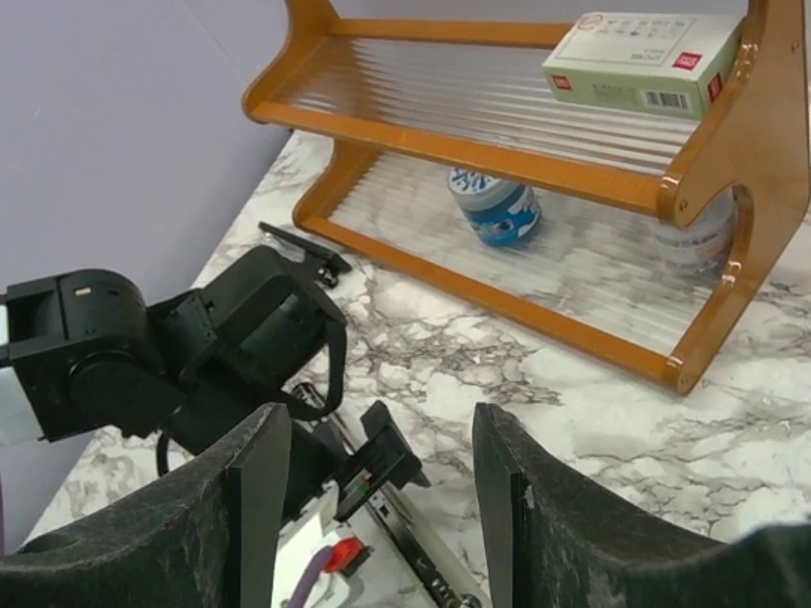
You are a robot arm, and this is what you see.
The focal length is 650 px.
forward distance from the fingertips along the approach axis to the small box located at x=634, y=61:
29.1 cm
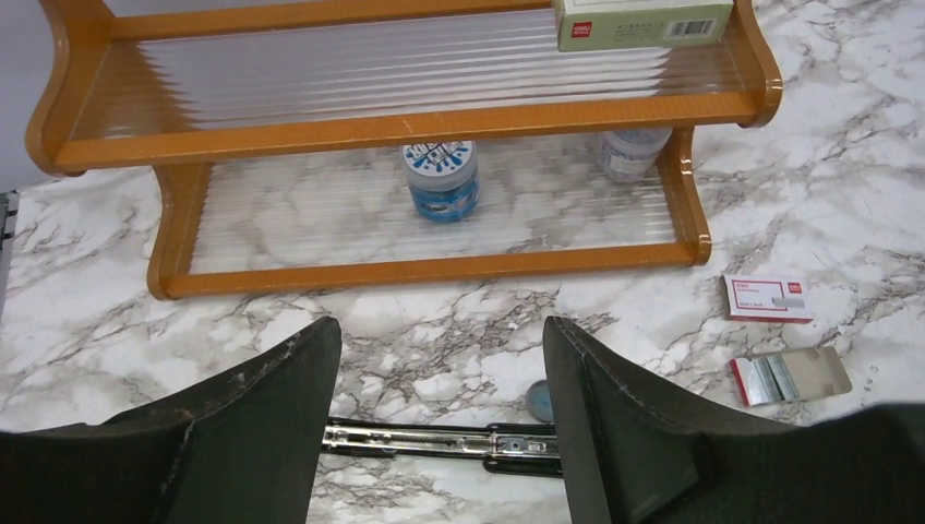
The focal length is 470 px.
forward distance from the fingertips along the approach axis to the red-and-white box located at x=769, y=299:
15.4 cm
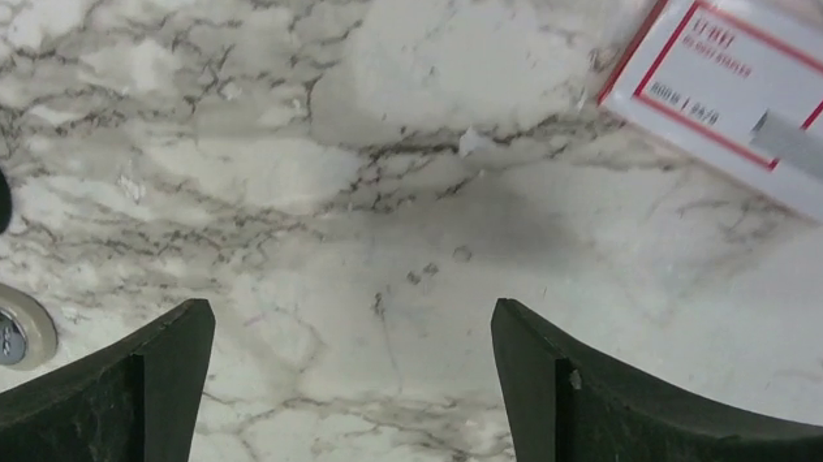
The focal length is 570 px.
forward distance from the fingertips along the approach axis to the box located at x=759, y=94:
4.0 cm
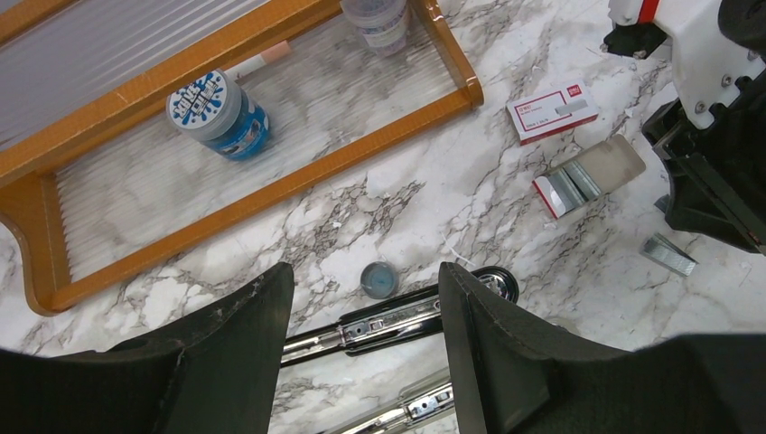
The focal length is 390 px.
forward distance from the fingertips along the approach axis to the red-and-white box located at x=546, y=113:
21.1 cm
